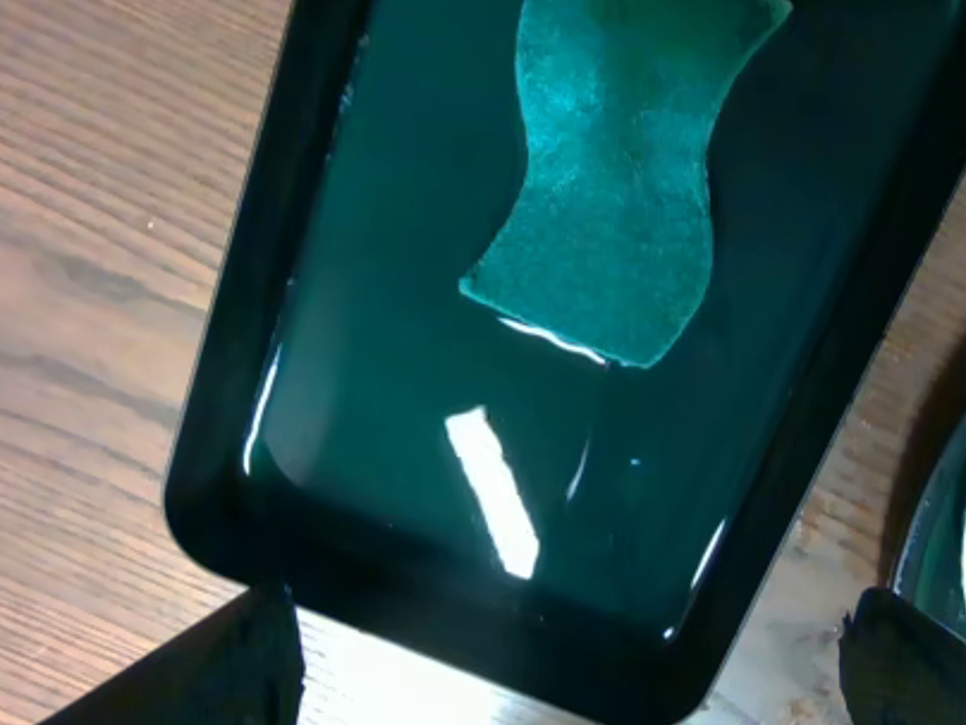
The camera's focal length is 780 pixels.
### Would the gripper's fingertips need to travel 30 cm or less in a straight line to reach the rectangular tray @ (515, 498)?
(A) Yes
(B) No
(A) Yes

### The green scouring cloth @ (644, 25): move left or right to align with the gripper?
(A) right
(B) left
(B) left

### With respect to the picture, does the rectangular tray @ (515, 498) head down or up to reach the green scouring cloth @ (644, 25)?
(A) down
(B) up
(B) up

